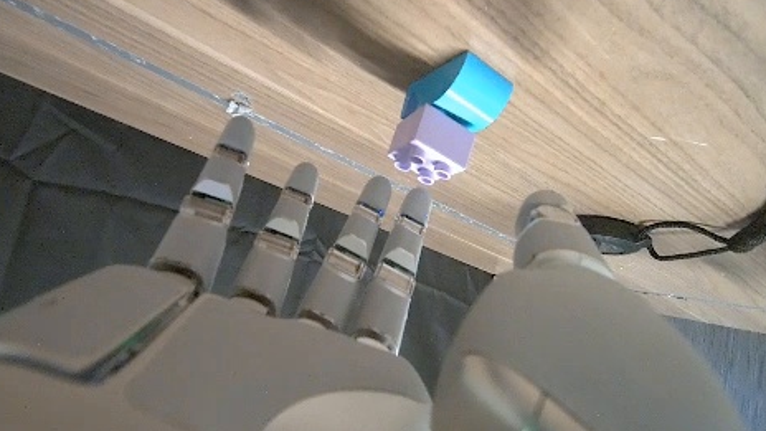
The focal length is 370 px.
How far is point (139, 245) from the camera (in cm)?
52.6
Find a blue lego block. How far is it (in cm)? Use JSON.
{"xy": [464, 88], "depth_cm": 17.0}
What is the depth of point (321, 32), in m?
0.187
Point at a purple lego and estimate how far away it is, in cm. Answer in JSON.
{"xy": [431, 147], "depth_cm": 17.8}
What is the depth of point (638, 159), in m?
0.212
